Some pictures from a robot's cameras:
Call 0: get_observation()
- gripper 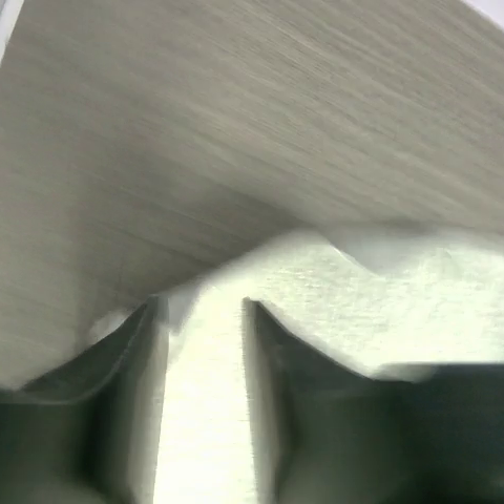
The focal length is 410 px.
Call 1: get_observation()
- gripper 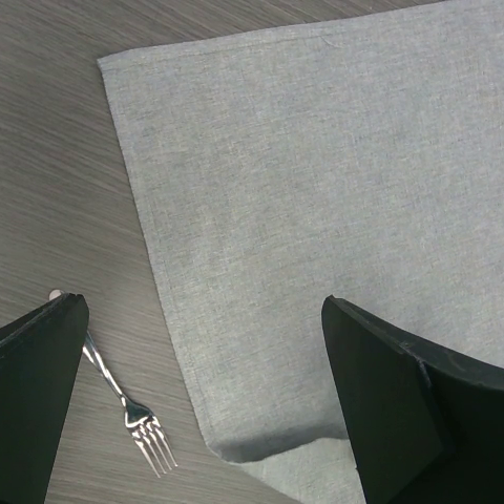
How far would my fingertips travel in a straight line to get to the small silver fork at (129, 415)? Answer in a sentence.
Measured at the fingertips, my distance to the small silver fork at (129, 415) is 21.6 centimetres.
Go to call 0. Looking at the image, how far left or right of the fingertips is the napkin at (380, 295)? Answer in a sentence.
To line the gripper up with the napkin at (380, 295), it needs to move 13.7 centimetres right.
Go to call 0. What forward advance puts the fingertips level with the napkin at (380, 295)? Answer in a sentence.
The forward offset of the napkin at (380, 295) from the gripper's fingertips along the approach axis is 10.0 centimetres.
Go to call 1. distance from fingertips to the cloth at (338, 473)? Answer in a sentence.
The gap from the gripper tips to the cloth at (338, 473) is around 31.2 centimetres.
